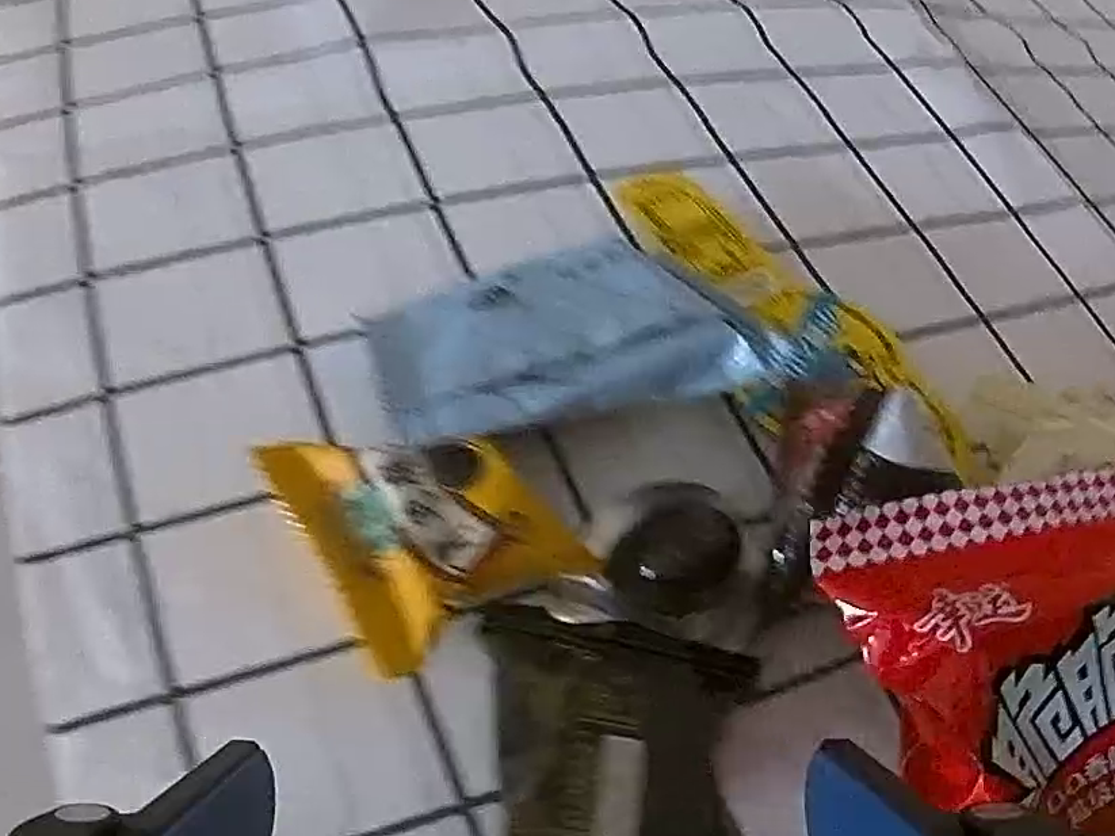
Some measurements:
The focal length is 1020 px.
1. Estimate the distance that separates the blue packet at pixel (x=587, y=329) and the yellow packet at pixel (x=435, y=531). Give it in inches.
2.3 in or so.
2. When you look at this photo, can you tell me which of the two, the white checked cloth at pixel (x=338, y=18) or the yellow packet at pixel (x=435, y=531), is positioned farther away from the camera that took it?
The white checked cloth is further.
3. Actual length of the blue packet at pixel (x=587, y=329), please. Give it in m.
It's 0.079 m long.
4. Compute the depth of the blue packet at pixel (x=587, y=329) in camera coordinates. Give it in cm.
21.9 cm or so.
